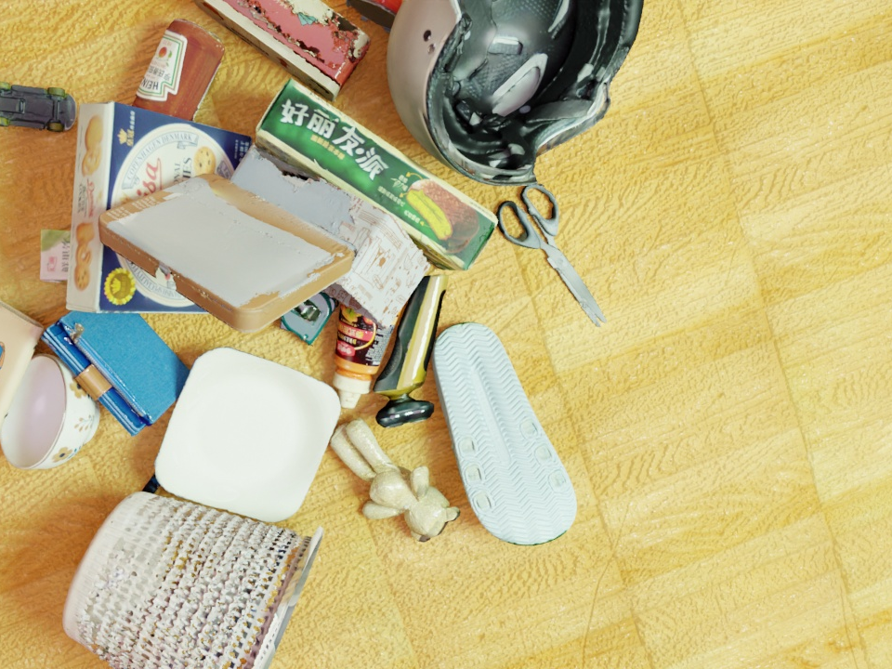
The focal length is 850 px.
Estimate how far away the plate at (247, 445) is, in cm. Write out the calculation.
Edges: (275, 362), (221, 510)
Real span ≈ 16.2 cm
Span in pixels = √((275 − 221)² + (510 − 362)²) = 158 px
Depth = focal length × real span / span in pixels = 850 × 16.2 / 158 = 87.2 cm
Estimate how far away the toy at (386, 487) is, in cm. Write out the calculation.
Edges: (335, 429), (455, 519)
Real span ≈ 15.9 cm
Span in pixels = √((455 − 335)² + (519 − 429)²) = 150 px
Depth = focal length × real span / span in pixels = 850 × 15.9 / 150 = 90.1 cm
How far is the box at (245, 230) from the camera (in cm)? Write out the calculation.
Edges: (126, 204), (390, 332)
Real span ≈ 25.6 cm
Span in pixels = √((390 − 126)² + (332 − 204)²) = 293 px
Depth = focal length × real span / span in pixels = 850 × 25.6 / 293 = 74.3 cm
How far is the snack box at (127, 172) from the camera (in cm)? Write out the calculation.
Edges: (155, 112), (155, 312)
Real span ≈ 18.8 cm
Span in pixels = 312 − 112 = 200 px
Depth = focal length × real span / span in pixels = 850 × 18.8 / 200 = 79.9 cm
